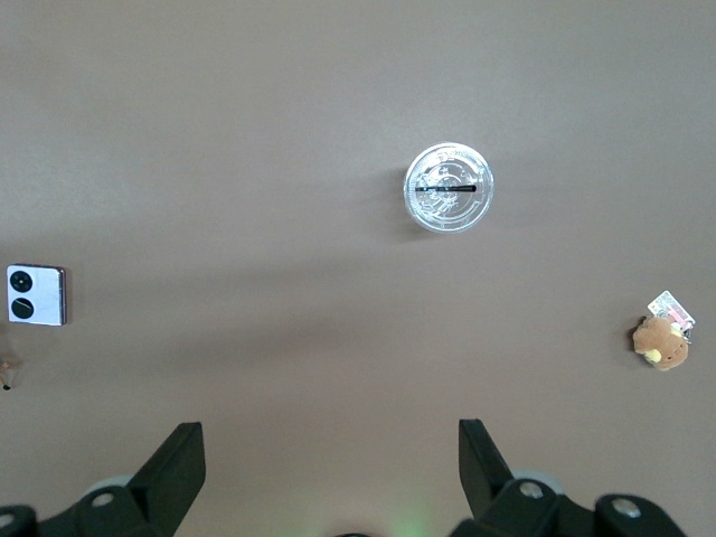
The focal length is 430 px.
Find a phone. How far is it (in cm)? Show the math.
Location: (36, 295)
Endpoints: (7, 295), (66, 295)
Size in pixels = 66 - 7 = 59 px
Actual size ≈ 8.2 cm
Distance = focal length × actual size / size in pixels = 430 × 8.2 / 59 = 59.8 cm
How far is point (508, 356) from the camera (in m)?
0.643
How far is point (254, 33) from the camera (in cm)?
56.7
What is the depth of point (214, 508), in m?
0.690
